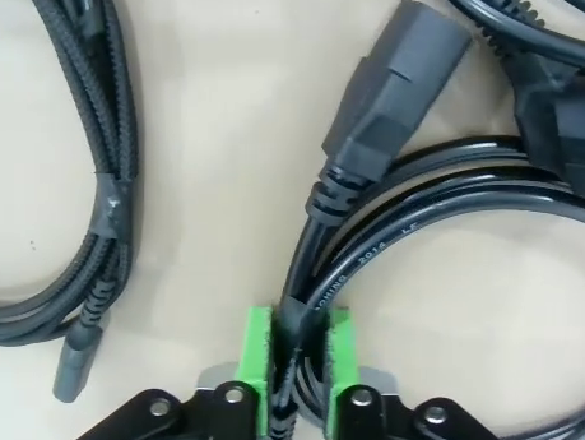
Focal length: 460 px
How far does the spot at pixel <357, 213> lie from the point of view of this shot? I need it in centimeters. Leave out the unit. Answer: 12.9
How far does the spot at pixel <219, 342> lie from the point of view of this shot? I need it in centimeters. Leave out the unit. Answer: 16.1
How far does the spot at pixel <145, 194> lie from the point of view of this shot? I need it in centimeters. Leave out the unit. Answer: 14.0
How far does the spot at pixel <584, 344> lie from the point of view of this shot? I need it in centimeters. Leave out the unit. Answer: 15.6
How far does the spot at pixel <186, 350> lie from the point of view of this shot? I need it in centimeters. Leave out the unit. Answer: 16.4
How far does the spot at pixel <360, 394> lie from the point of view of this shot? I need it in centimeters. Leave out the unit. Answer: 10.3
